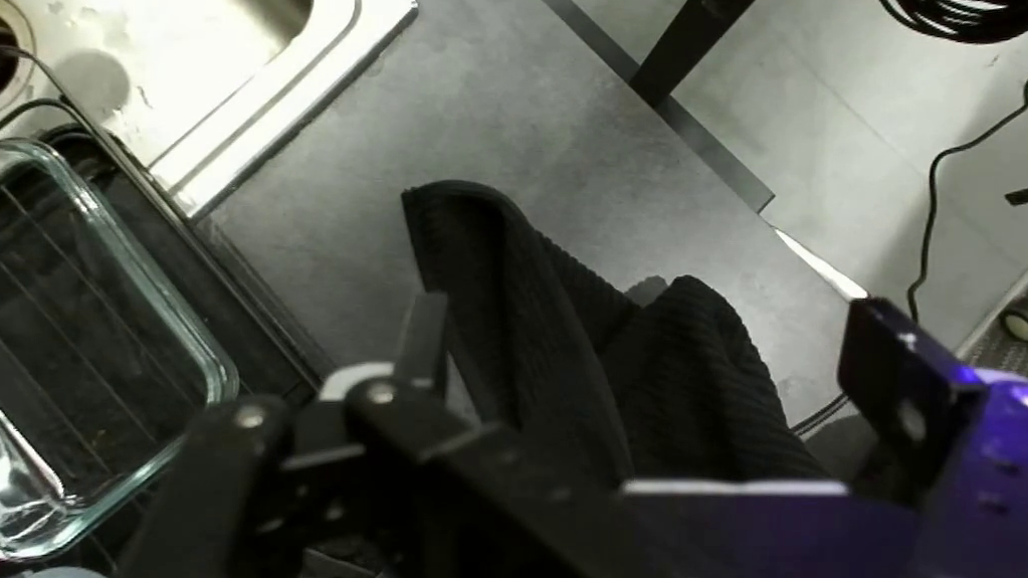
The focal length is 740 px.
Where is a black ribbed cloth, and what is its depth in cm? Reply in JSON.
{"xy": [629, 385], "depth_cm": 43.0}
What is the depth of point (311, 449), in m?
0.110
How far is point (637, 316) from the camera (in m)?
0.441
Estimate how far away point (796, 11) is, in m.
1.502
